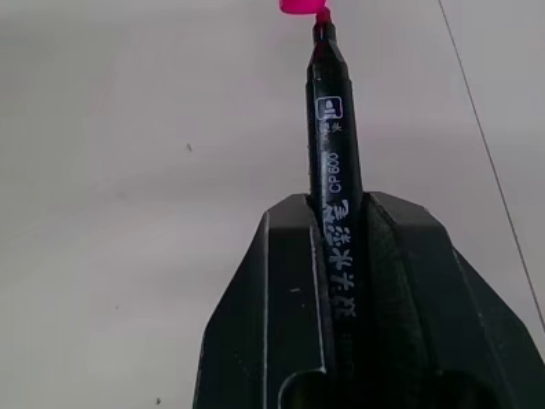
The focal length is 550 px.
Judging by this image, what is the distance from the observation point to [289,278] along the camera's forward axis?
2.71 inches

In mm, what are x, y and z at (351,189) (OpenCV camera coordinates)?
(13, -3, 92)

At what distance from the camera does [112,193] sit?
221 millimetres

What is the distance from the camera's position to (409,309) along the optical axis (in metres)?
0.065

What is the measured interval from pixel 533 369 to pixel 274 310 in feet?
0.097

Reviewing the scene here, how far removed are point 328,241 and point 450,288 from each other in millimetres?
25

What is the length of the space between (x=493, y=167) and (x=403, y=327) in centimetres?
22.4

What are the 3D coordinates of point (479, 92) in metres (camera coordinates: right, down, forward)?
(0.108, -0.058, 0.282)

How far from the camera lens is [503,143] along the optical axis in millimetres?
274

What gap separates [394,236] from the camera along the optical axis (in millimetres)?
73

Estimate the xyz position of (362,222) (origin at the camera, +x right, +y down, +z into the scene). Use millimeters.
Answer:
(15, 3, 89)

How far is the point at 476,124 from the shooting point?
0.274m

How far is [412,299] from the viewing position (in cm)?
6.5

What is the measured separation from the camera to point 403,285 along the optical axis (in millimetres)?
68

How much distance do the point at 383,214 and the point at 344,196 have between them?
1.3 centimetres

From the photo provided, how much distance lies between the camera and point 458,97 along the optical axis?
27.8 centimetres
